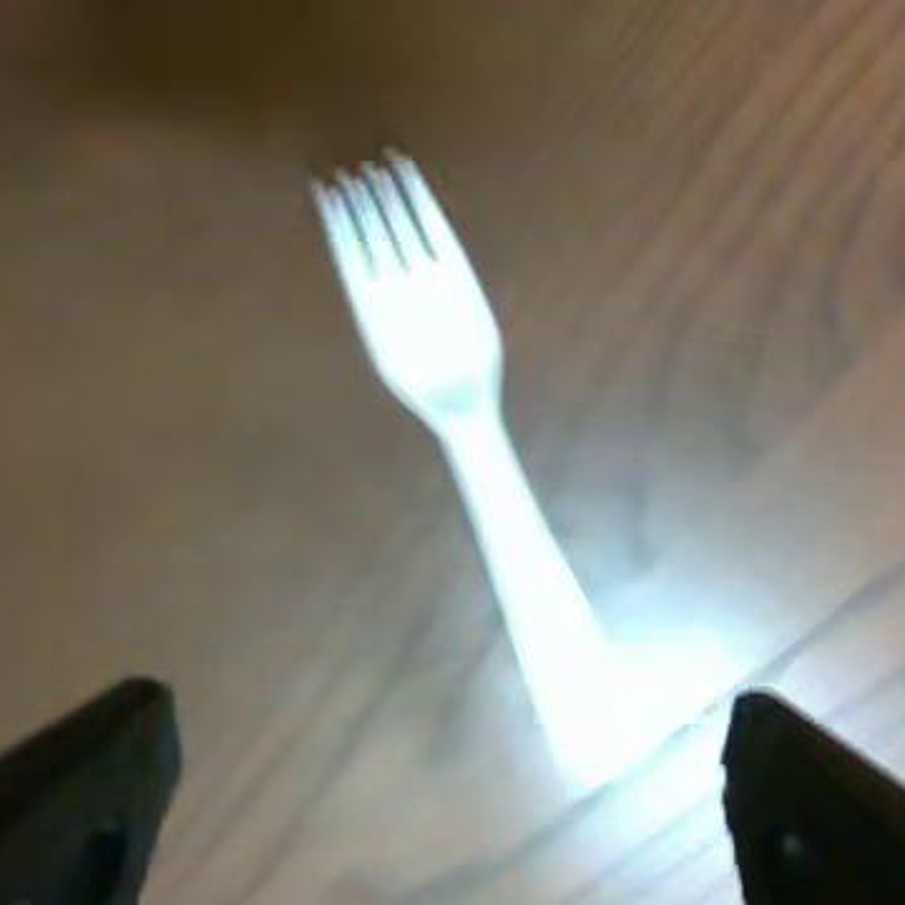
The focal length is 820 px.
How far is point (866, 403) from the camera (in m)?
0.191
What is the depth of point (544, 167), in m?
0.173
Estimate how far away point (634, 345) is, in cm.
18.5
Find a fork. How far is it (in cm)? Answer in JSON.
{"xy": [428, 325], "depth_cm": 18.0}
